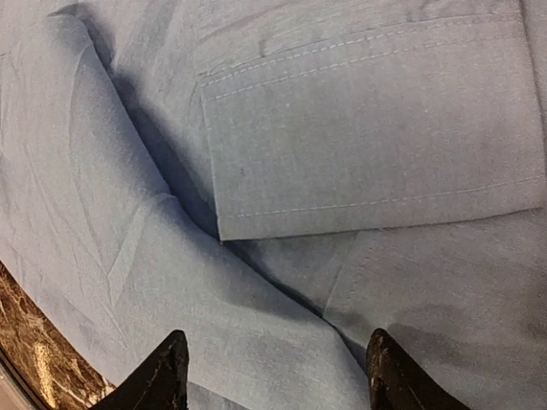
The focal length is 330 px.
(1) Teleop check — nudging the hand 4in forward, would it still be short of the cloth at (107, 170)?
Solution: no
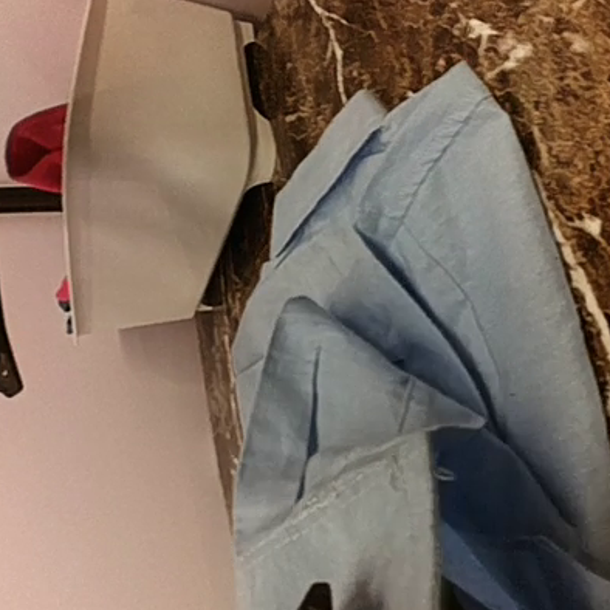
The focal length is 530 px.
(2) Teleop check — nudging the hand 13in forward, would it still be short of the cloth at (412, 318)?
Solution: no
